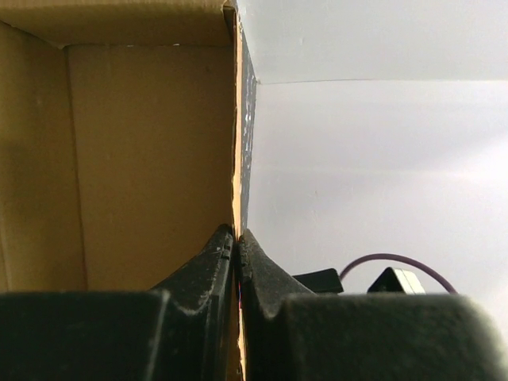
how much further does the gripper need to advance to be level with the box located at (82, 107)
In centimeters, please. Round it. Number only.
6

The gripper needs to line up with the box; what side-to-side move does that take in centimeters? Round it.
left: 8

